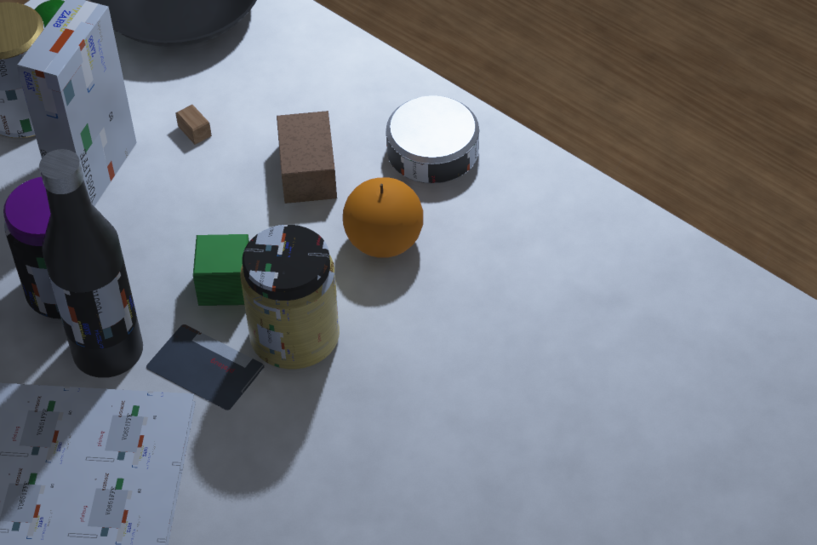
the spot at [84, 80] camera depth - 4.8 feet
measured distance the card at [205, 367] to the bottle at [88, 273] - 0.5 feet
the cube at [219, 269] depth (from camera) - 4.8 feet
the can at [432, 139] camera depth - 5.1 feet
